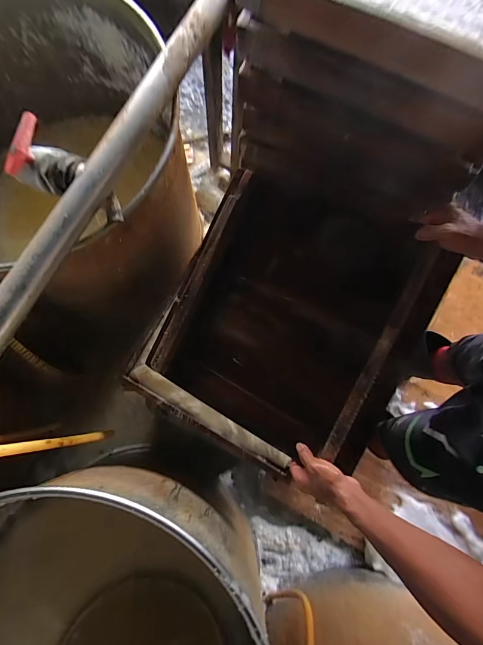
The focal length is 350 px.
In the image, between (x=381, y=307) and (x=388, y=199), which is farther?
(x=388, y=199)

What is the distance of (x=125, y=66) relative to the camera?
106.0 cm

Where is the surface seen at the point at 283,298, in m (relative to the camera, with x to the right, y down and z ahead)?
(0.080, -0.046, 0.669)

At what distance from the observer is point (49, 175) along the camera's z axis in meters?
0.70

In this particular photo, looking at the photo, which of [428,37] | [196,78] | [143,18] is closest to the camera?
[428,37]

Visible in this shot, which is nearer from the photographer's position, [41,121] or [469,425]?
[469,425]

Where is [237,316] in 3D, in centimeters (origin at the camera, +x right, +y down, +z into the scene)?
(-0.9, -1.2, 68.5)

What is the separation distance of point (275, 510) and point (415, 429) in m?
0.77

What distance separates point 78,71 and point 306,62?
895 millimetres

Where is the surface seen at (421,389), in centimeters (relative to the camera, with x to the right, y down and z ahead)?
(69.6, 26.0, 133.4)

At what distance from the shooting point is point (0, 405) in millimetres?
1165

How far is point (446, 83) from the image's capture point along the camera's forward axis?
55.0 centimetres

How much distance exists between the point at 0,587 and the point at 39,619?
0.16m

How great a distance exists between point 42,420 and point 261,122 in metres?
1.20

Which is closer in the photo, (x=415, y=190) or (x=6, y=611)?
(x=415, y=190)

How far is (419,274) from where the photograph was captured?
1.892 ft

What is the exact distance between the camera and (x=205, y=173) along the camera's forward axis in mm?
1595

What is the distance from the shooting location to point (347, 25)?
0.54 metres

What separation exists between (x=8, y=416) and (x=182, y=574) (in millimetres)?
772

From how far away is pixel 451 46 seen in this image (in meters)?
0.50

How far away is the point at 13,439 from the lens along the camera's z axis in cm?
105.3

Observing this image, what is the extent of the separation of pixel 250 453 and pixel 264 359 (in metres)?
0.33

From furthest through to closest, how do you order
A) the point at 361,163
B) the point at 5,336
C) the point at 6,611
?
the point at 6,611 > the point at 361,163 > the point at 5,336
